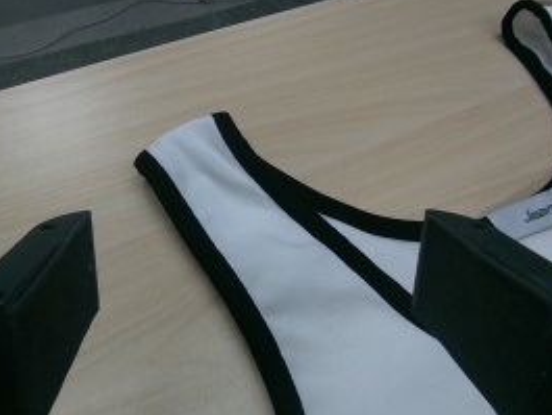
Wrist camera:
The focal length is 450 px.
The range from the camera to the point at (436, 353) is 16.6 cm.
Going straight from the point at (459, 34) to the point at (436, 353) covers 21.3 cm.
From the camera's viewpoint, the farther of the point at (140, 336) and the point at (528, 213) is the point at (528, 213).
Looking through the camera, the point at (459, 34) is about 29.5 cm away.
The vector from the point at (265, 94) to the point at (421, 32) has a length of 11.9 cm.
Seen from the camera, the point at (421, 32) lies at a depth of 29.3 cm.
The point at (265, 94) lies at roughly 24.2 cm from the camera.
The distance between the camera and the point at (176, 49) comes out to 26.0 cm.
